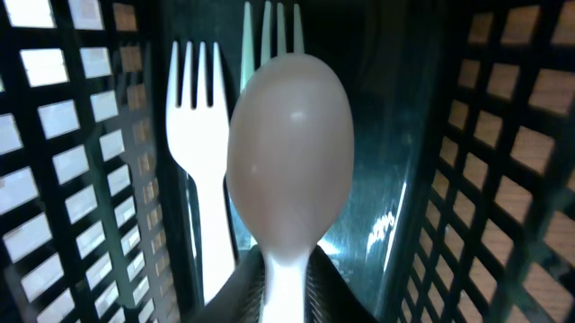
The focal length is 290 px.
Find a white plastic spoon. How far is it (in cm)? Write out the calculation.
Position in the image: (287, 161)
Edge pixels: (228, 186), (350, 190)
Size in pixels = sqrt((350 - 228)**2 + (190 - 186)**2) = 122 px
Physical size ~ 3.6 cm
Depth = focal length * physical size / size in pixels = 290 * 3.6 / 122 = 8.6 cm
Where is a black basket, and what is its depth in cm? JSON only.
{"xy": [503, 135], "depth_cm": 7.0}
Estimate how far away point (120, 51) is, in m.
0.091
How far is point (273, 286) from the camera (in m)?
0.100
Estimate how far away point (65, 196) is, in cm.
7.6
